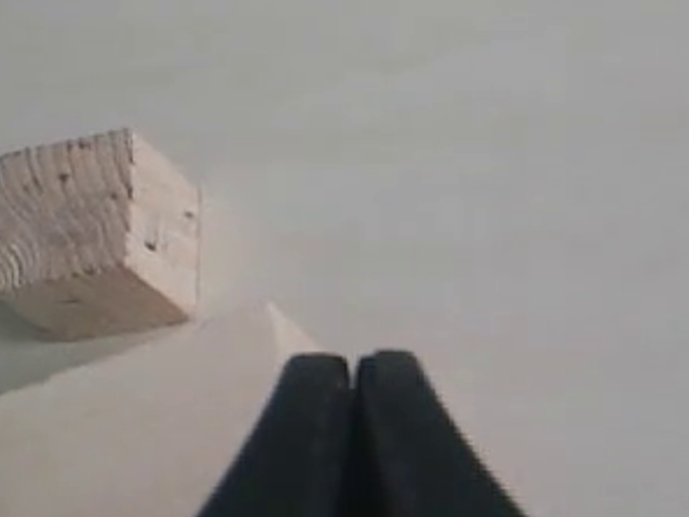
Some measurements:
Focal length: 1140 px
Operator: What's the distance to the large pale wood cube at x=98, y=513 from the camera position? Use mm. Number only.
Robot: 283
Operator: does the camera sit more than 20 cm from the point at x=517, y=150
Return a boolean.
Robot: True
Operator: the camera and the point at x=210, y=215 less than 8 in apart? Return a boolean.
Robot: False
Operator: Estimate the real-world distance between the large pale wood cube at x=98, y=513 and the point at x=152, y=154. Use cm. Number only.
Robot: 12.7
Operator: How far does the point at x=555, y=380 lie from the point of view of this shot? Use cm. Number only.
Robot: 33.9
